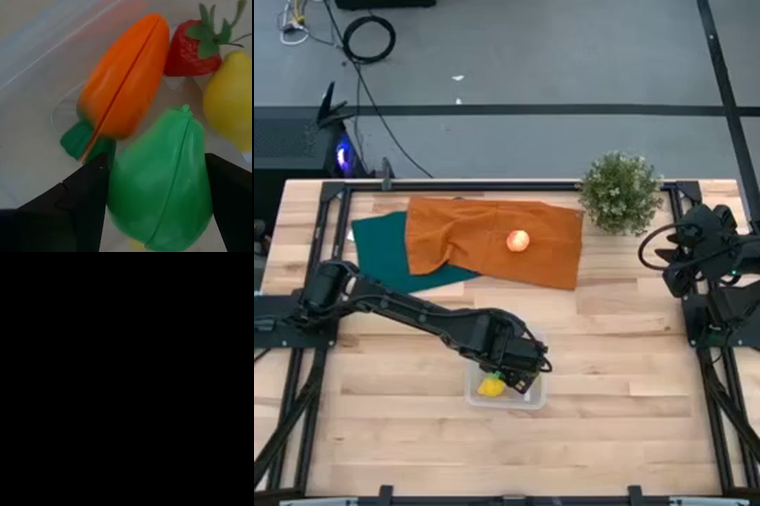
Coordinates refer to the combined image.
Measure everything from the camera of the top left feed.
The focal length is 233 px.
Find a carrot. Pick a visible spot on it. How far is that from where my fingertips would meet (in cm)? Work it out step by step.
Where the fingertips would meet: pixel (156, 166), depth ≈ 11.0 cm
Carrot: pixel (120, 77), depth ≈ 11.9 cm
Ahead = object depth - fingertip depth = 11.9 - 11.0 = 0.9 cm
Right of the fingertips ≈ -1.8 cm
Down from the fingertips ≈ -4.4 cm
Total distance = sqrt(ahead^2 + right^2 + down^2) = sqrt(0.9^2 + (-1.8)^2 + (-4.4)^2) = 4.8 cm
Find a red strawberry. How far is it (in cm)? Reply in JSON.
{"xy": [198, 48], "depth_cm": 12.5}
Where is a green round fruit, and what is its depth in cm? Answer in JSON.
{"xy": [159, 182], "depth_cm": 8.9}
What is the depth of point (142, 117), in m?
0.136
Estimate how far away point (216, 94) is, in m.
0.130
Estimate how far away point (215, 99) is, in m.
0.131
